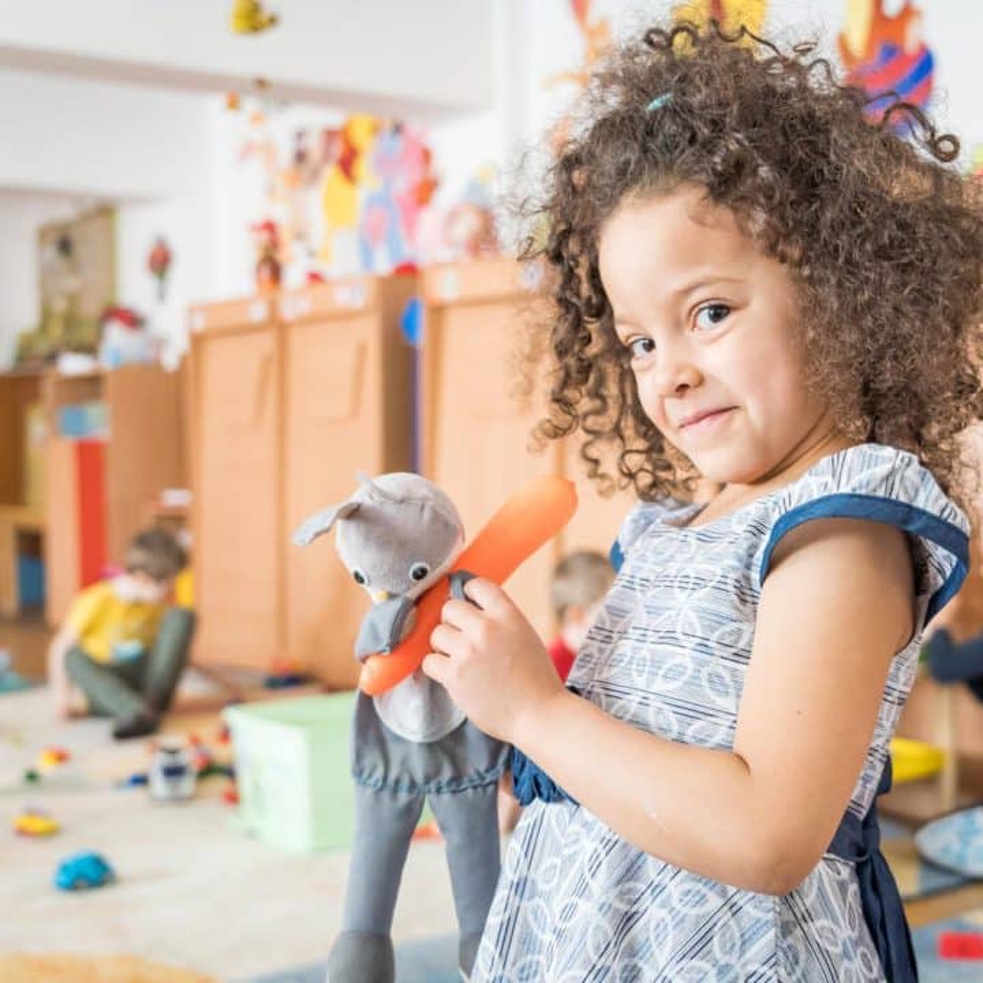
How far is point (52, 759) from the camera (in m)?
2.717
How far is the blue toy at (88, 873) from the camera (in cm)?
195.6
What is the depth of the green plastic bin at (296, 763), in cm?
213.5
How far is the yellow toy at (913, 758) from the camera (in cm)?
219.7
